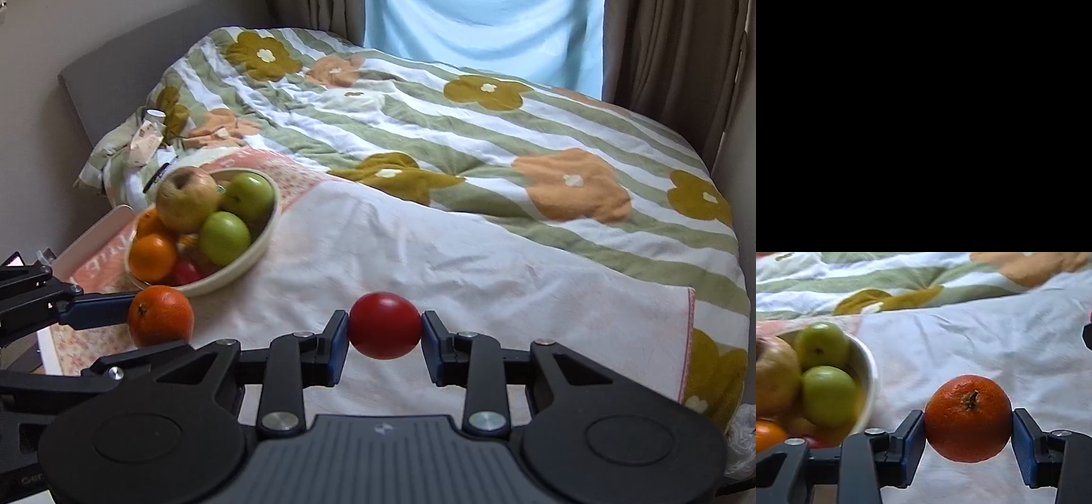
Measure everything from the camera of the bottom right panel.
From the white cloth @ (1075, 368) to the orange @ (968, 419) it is 23 cm.
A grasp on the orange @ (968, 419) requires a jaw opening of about 3 cm.
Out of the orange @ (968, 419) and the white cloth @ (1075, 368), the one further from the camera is the white cloth.
